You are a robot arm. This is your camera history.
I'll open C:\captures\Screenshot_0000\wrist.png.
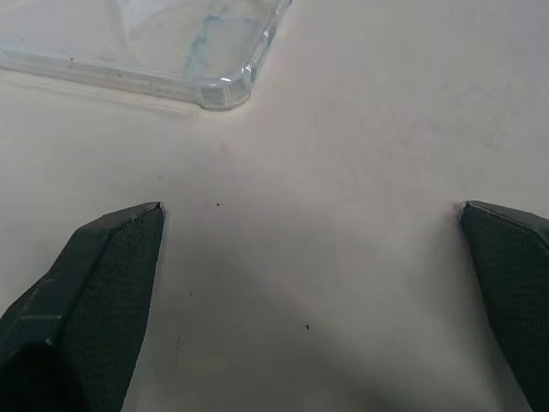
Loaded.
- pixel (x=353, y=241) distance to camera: 102 millimeters
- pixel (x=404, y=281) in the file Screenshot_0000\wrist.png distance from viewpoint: 96 millimeters
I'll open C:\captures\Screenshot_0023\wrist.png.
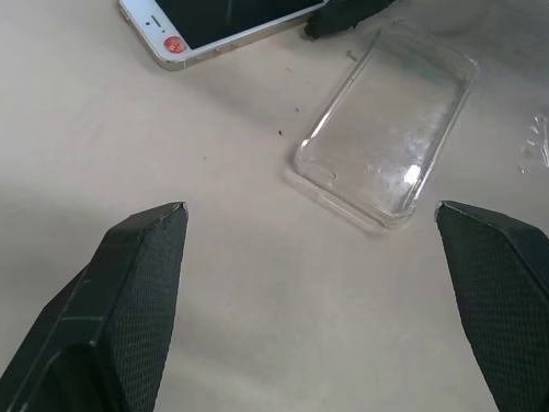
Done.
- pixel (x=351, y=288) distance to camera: 178 millimeters
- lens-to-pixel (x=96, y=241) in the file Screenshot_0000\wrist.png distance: 71 millimeters
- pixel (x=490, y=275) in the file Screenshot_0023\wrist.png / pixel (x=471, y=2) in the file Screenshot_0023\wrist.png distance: 259 millimeters
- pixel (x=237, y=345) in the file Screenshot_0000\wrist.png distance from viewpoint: 91 millimeters
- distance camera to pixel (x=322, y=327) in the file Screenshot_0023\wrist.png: 169 millimeters
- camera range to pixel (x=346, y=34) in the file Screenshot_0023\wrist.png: 244 millimeters
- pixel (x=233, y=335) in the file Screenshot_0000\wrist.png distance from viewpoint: 92 millimeters
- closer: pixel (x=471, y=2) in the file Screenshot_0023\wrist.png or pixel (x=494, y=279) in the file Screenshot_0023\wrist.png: pixel (x=494, y=279) in the file Screenshot_0023\wrist.png
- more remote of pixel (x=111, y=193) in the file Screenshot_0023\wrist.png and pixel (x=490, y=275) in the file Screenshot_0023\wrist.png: pixel (x=111, y=193) in the file Screenshot_0023\wrist.png
